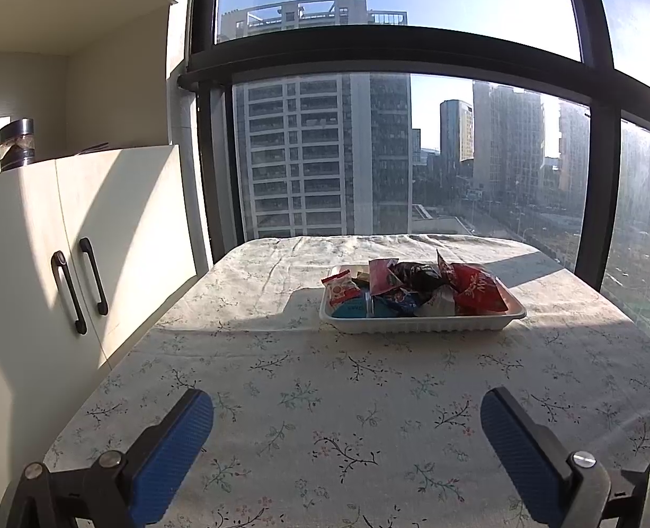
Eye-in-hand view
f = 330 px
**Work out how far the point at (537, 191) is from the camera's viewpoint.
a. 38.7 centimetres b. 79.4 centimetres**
b

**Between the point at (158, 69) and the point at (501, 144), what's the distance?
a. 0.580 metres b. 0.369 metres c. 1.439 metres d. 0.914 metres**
d

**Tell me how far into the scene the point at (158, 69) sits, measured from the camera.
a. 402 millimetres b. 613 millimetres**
b

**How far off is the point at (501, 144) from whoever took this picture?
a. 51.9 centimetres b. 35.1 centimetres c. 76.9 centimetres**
c

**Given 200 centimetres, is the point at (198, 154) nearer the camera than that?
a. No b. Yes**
b

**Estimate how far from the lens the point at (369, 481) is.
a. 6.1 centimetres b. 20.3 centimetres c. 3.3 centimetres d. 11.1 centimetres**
b

